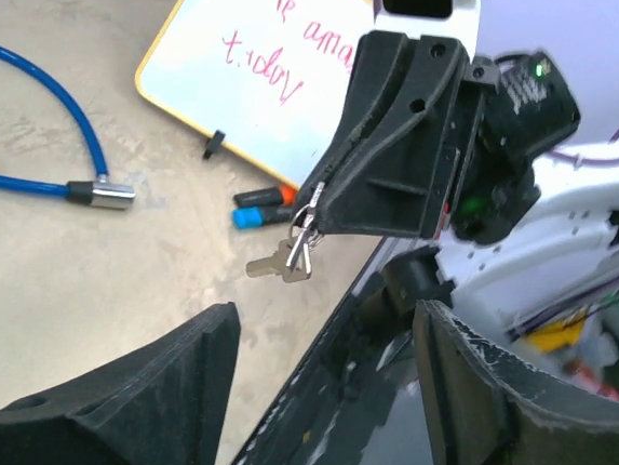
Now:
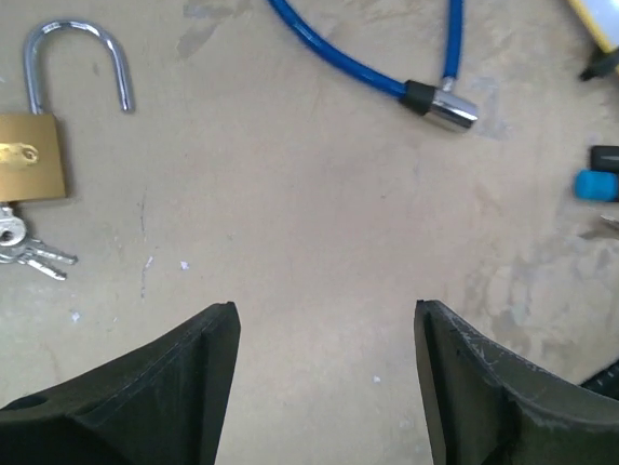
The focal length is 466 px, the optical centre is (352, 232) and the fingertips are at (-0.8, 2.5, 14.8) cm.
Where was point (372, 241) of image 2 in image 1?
[85, 302]
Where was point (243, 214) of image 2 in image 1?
out of view
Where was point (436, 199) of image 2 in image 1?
[130, 258]
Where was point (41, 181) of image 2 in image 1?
out of view
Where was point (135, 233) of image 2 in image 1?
out of view
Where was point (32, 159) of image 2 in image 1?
out of view
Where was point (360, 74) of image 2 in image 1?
[23, 186]
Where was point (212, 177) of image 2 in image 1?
out of view
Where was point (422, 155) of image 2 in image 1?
[103, 231]
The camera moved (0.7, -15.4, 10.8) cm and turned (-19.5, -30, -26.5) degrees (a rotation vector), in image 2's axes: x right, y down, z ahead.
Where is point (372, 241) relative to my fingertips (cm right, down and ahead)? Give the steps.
Match in image 1: (85, 302)
Lens distortion: small
Without the rotation = (85, 302) rotated by (19.5, 30, 26.5) degrees = (376, 83)
Parallax in y = 83 - 241 = -158 px
Pixels from centre = 83 - 232 = -149 px
Depth = (focal length × move down - pixels from centre × move ahead) / parallax = (466 × (-15.4) - (-149) × 10.8) / (-158) = (-7176.4 - (-1609.2)) / (-158) = -5567.2 / (-158) = 35.2 cm
Right of the camera = (x - centre x) × depth / focal length = (372 - 352) × 35.2 / 466 = 1.5 cm
Down from the camera = (y - centre y) × depth / focal length = (241 - 232) × 35.2 / 466 = 0.7 cm
From the fingertips = (right, down, depth) - fingertips = (1.5, 0.7, 35.2) - (-0.8, 2.5, 14.8) = (2.3, -1.8, 20.4) cm
Between the fingers? no
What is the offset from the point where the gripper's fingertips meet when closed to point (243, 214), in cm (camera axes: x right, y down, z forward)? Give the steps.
Match in image 1: out of view, so can't triangulate
Estimated depth ≈ 32.3 cm
Right of the camera = (x - centre x) × depth / focal length = (243 - 352) × 32.3 / 466 = -7.6 cm
Down from the camera = (y - centre y) × depth / focal length = (214 - 232) × 32.3 / 466 = -1.2 cm
From the fingertips = (right, down, depth) - fingertips = (-7.6, -1.2, 32.3) - (-0.8, 2.5, 14.8) = (-6.8, -3.7, 17.5) cm
Between the fingers? no
